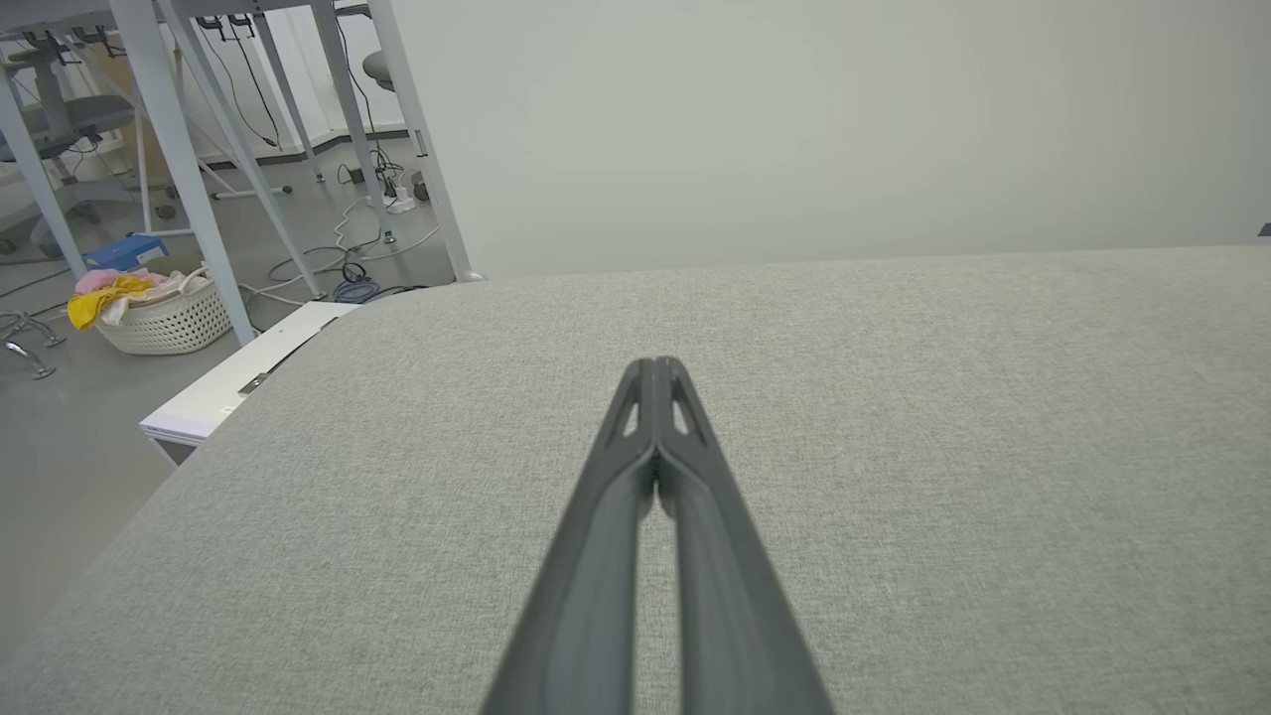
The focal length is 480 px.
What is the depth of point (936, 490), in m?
0.23
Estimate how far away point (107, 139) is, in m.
2.07
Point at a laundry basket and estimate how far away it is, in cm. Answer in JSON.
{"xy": [170, 326], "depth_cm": 105.9}
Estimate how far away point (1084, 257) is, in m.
0.43
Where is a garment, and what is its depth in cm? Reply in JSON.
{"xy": [121, 289], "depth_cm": 104.6}
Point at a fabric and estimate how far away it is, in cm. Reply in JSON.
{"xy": [990, 413], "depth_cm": 26.6}
